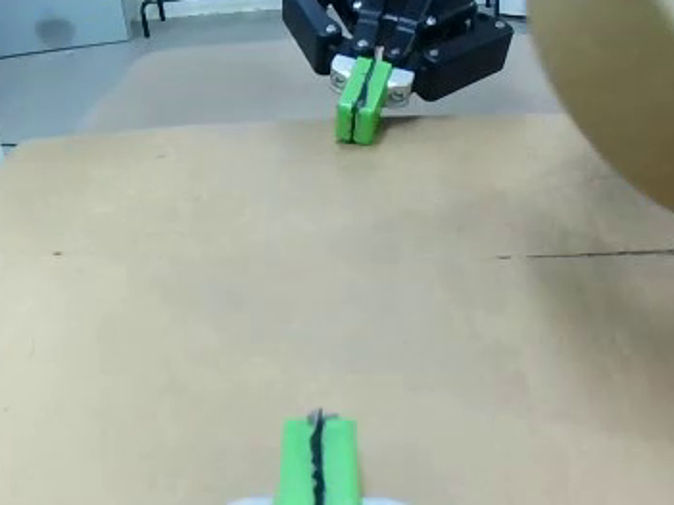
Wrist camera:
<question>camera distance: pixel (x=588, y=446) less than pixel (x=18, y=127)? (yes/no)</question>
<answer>yes</answer>
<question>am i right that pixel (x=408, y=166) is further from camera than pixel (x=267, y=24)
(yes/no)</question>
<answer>no</answer>
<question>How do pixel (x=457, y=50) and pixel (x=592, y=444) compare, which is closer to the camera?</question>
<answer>pixel (x=592, y=444)</answer>
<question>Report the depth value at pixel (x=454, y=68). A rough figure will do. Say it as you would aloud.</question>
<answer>thirty-five centimetres</answer>
